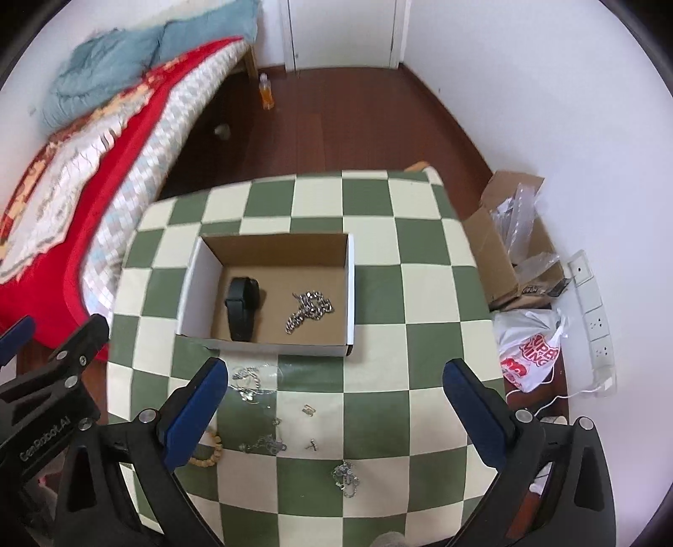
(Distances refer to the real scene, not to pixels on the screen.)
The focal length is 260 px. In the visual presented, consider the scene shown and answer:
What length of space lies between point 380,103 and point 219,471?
1.685 meters

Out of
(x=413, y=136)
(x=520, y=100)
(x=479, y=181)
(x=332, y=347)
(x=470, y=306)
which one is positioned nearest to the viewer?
(x=332, y=347)

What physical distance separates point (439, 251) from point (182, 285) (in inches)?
14.08

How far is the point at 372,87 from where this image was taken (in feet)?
4.361

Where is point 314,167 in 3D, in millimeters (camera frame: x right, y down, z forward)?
(-84, -488, 986)

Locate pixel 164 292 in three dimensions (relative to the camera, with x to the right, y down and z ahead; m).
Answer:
(-0.242, 0.008, 0.313)

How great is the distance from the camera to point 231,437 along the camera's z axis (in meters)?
0.242

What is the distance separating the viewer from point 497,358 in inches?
10.79

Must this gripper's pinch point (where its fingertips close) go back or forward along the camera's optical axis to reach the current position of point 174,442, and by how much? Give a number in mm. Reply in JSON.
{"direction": "back", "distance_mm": 72}

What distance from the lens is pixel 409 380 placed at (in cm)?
26.9

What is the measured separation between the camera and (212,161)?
1031mm

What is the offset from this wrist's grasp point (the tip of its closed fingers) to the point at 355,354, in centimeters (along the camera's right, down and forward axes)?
(2.2, 3.9, 15.3)

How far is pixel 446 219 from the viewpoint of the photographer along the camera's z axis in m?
0.354

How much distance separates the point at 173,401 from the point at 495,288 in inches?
30.17

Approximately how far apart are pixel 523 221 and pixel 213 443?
3.129 ft

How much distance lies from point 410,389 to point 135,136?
0.789m

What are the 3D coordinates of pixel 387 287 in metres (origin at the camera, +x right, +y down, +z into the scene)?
(0.064, 0.001, 0.313)

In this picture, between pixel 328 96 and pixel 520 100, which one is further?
pixel 328 96

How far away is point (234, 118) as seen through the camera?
1.190 metres

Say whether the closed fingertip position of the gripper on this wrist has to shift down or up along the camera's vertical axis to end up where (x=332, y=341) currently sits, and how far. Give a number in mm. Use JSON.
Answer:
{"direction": "down", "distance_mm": 25}

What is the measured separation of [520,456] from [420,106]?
1717 mm

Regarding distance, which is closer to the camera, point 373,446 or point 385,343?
point 373,446

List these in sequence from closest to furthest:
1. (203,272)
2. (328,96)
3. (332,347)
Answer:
(332,347) → (203,272) → (328,96)

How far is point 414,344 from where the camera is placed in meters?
0.285

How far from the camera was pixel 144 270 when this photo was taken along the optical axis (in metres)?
0.327

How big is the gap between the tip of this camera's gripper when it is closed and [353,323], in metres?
0.098

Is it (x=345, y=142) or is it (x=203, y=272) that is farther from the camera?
(x=345, y=142)
